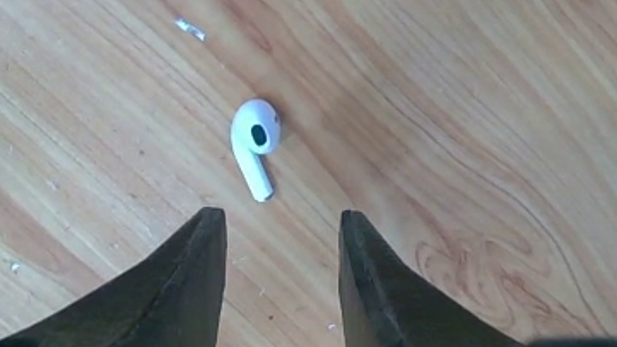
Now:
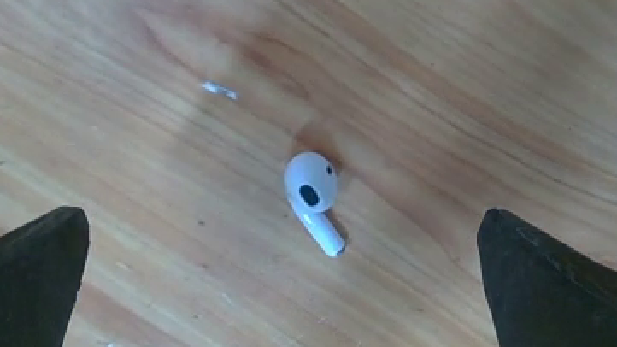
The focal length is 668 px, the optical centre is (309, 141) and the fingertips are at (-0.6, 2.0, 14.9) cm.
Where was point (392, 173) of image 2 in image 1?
[326, 132]
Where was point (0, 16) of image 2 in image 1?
out of view
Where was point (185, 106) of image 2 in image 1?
[153, 37]
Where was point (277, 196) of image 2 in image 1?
[219, 137]
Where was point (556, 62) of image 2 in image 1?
[480, 61]
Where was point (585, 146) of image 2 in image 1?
[489, 137]
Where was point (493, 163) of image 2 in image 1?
[413, 138]
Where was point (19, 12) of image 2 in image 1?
out of view
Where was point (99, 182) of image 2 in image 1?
[50, 95]
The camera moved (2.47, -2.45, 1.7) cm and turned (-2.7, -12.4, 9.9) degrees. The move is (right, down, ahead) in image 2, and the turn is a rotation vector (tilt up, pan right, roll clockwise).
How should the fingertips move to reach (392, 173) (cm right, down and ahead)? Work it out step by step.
Match in image 1: (326, 132)
Lens distortion: small
With the camera's turn undone = (326, 132) rotated by (2.7, 12.4, -9.9) degrees = (469, 84)
Parallax in y = 84 − 173 = -89 px
Pixels from centre = 84 − 141 = -57 px
Depth = (focal length × move down − pixels from centre × move ahead) / parallax = (668 × (-2.45) − (-57) × 1.7) / (-89) = (-1636.6 − (-96.9)) / (-89) = -1539.7 / (-89) = 17.3 cm
Right of the camera = (x − centre x) × depth / focal length = (392 − 309) × 17.3 / 668 = 2.1 cm
Down from the camera = (y − centre y) × depth / focal length = (173 − 141) × 17.3 / 668 = 0.8 cm
Offset = (right, down, depth) − fingertips = (2.1, 0.8, 17.3) − (-0.6, 2.0, 14.9) = (2.7, -1.2, 2.4) cm
Between the fingers? no
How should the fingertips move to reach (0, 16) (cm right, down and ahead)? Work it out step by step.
Match in image 1: out of view, so can't triangulate
Depth ≈ 17.1 cm
Right of the camera = (x − centre x) × depth / focal length = (0 − 309) × 17.1 / 668 = -7.9 cm
Down from the camera = (y − centre y) × depth / focal length = (16 − 141) × 17.1 / 668 = -3.2 cm
Offset = (right, down, depth) − fingertips = (-7.9, -3.2, 17.1) − (-0.6, 2.0, 14.9) = (-7.3, -5.2, 2.2) cm
Between the fingers? no
